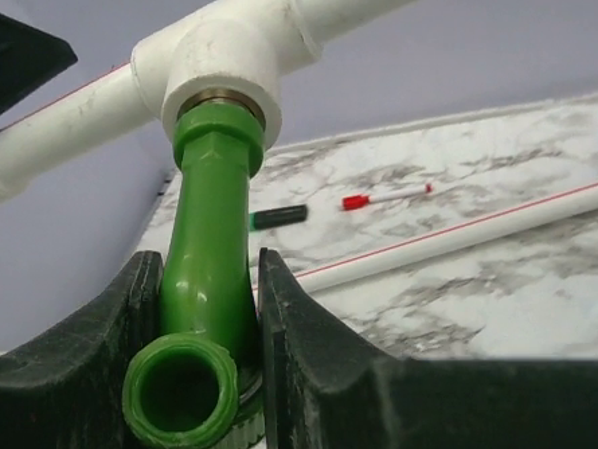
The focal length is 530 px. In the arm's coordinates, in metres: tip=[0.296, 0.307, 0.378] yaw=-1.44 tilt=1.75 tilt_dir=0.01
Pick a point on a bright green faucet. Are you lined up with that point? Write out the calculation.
Bright green faucet: at (194, 382)
Spot straight below the gripper: below the image
Offset right in the image ≈ 0.012 m
Offset up in the image ≈ -0.053 m (as if seen from straight overhead; perspective puts the point's pixel above the landing spot)
Image right, in the arm's axes = (cos(yaw), sin(yaw)) = (cos(-1.44), sin(-1.44)) = (0.130, -0.991)
Image up, in the arm's axes = (-sin(yaw), cos(yaw)) = (0.991, 0.130)
Move = offset right × image right + offset up × image up = 0.012 × (0.130, -0.991) + (-0.053) × (0.991, 0.130) = (-0.051, -0.019) m
Target = tip + move = (0.296, 0.307) + (-0.051, -0.019) = (0.245, 0.288) m
Length of the move = √((-0.051)² + (-0.019)²) = 0.054 m
Lined up (within 0.02 m)? 0.054 ≥ 0.02, so no
